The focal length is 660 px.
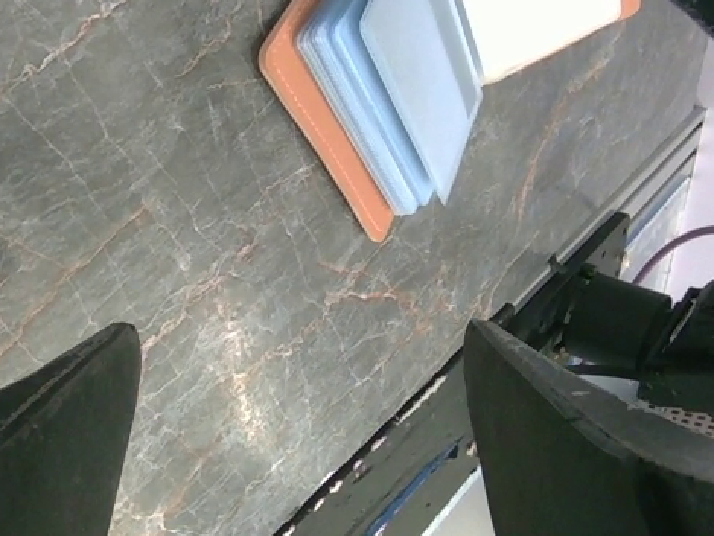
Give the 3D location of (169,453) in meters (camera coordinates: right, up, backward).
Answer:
(-0.064, -0.063, -0.219)

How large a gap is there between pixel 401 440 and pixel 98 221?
0.777 ft

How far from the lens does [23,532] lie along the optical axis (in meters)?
0.085

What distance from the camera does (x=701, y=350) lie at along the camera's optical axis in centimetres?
40.2

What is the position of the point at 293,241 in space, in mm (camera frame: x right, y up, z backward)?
(-23, 10, -234)

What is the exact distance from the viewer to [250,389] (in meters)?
0.242

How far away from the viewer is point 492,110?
32.0 centimetres

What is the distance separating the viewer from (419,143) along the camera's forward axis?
240 millimetres

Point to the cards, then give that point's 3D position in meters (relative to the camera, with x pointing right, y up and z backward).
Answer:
[398,57], at (0.013, 0.068, -0.214)

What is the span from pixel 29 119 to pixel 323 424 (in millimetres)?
188

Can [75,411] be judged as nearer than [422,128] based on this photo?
Yes

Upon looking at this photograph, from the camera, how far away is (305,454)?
0.947 feet

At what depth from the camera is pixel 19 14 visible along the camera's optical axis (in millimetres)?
136

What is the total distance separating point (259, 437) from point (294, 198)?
9.7 centimetres

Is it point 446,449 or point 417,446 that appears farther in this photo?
point 446,449

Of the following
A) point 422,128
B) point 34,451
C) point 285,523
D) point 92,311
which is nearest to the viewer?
point 34,451

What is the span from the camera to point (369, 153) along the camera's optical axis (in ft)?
0.770

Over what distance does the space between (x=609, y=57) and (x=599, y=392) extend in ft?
1.204
